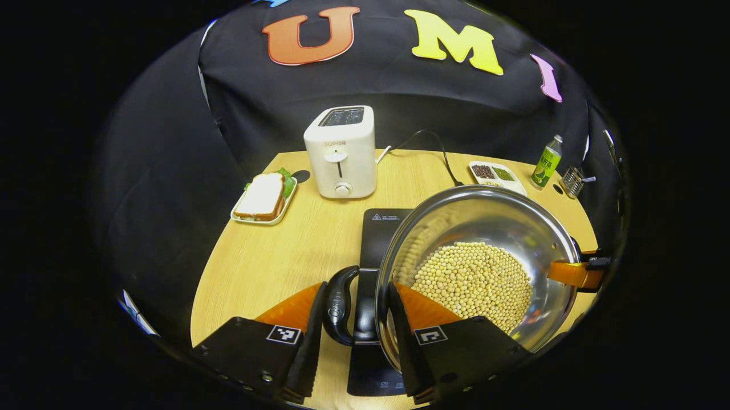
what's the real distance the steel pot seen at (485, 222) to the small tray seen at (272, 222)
Roughly 34.1 cm.

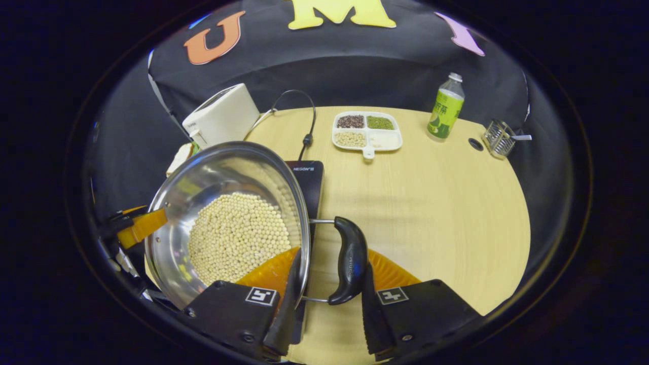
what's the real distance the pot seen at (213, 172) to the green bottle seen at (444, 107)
Roughly 46.8 cm.

